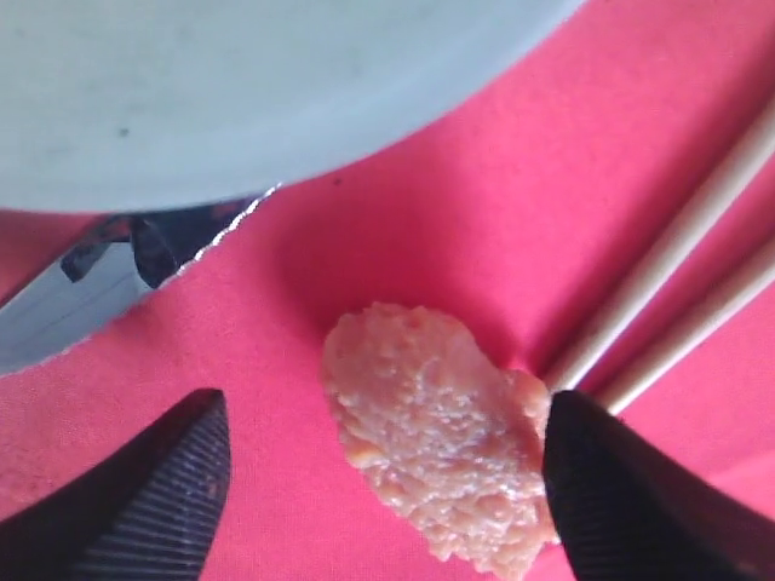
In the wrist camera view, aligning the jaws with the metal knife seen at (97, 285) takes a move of 5.7 centimetres left and 2.9 centimetres up.
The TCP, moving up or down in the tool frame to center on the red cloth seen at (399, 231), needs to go 3.7 centimetres up.
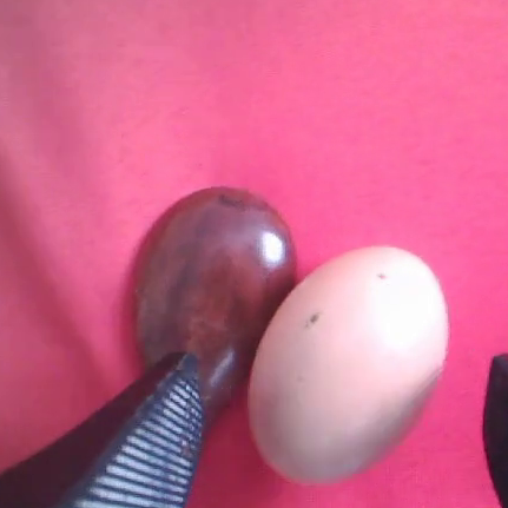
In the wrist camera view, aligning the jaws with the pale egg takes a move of 0.0 centimetres right and 0.8 centimetres up.
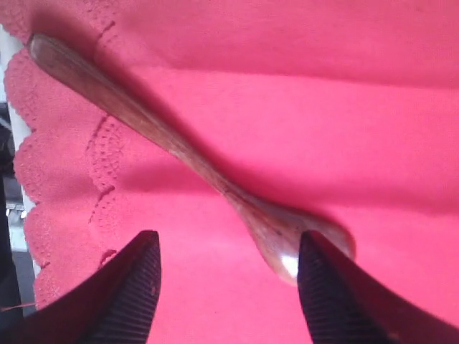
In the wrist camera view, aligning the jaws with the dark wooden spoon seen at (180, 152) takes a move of 2.3 centimetres left and 2.0 centimetres up.
